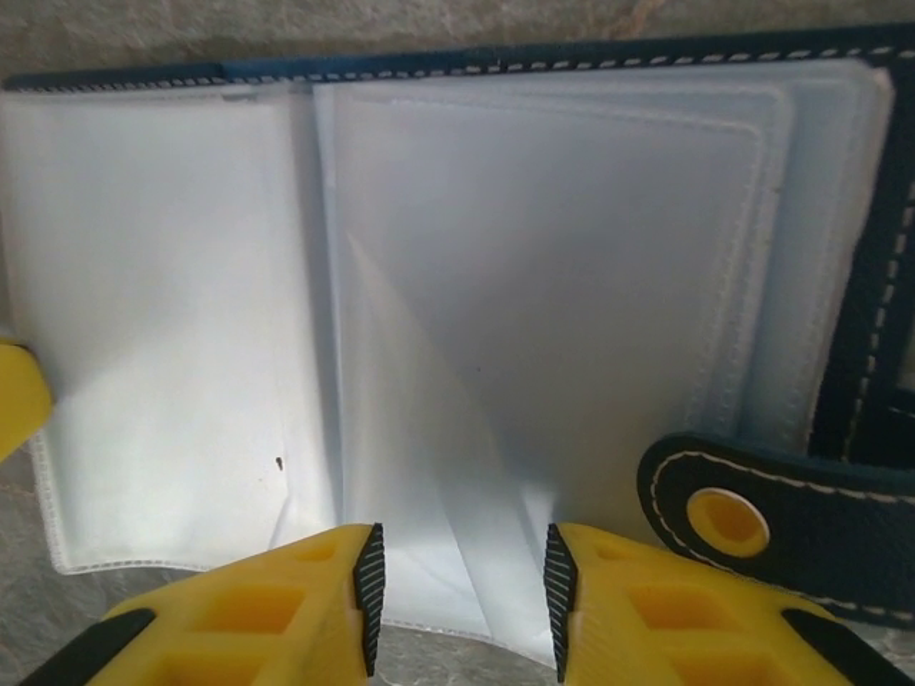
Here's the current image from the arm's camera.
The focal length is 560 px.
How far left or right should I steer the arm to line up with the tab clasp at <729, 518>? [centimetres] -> Right by 3.4 centimetres.
